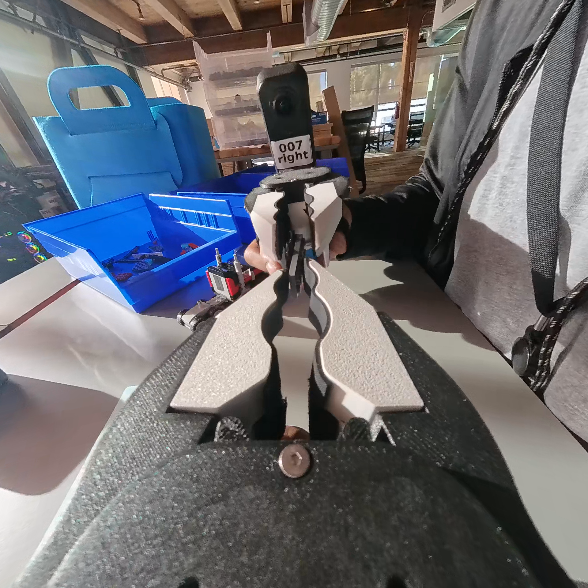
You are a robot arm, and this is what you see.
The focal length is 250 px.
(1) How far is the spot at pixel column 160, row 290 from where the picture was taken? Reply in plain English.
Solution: The spot at pixel column 160, row 290 has a depth from the camera of 34.6 centimeters.
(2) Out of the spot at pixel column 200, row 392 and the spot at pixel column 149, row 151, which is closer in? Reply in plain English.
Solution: When the spot at pixel column 200, row 392 and the spot at pixel column 149, row 151 are compared by distance to the camera, the closer is the spot at pixel column 200, row 392.
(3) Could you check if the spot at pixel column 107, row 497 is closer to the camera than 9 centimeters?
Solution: yes
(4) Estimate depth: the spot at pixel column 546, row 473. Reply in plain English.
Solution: From where the picture was taken, the spot at pixel column 546, row 473 is about 15.2 centimeters away.
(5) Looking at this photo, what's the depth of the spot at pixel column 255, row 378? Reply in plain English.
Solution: The photo places the spot at pixel column 255, row 378 at a depth of 7.1 centimeters.
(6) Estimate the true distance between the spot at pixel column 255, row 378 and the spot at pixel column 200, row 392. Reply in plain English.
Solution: The spot at pixel column 200, row 392 lies at a distance from the spot at pixel column 255, row 378 of about 1.5 centimeters.
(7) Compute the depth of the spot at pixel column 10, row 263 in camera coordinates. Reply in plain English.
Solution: In this image, the depth of the spot at pixel column 10, row 263 is roughly 244.7 centimeters.
